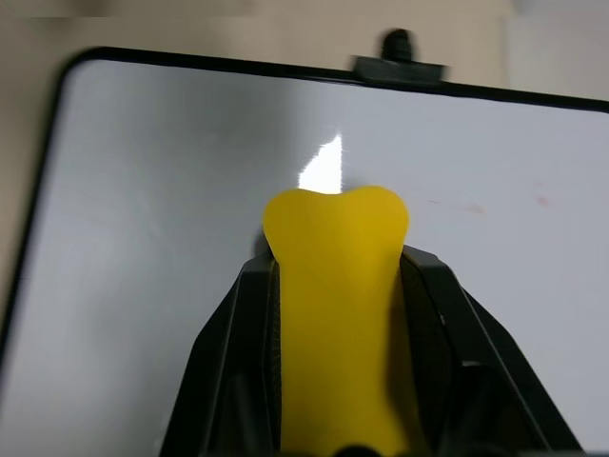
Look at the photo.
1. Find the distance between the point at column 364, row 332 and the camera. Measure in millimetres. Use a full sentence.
From the viewpoint of this photo, the point at column 364, row 332 is 84 mm away.
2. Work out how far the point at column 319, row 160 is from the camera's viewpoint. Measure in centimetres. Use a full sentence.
The distance from the camera to the point at column 319, row 160 is 11.1 cm.
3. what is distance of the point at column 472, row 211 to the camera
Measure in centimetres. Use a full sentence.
In this image, the depth of the point at column 472, row 211 is roughly 11.1 cm.
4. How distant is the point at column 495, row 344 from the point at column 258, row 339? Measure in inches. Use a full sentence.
The direct distance between the point at column 258, row 339 and the point at column 495, row 344 works out to 1.6 in.
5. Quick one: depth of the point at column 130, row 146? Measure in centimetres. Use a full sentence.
The depth of the point at column 130, row 146 is 10.3 cm.
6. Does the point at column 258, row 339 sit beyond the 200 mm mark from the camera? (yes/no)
no
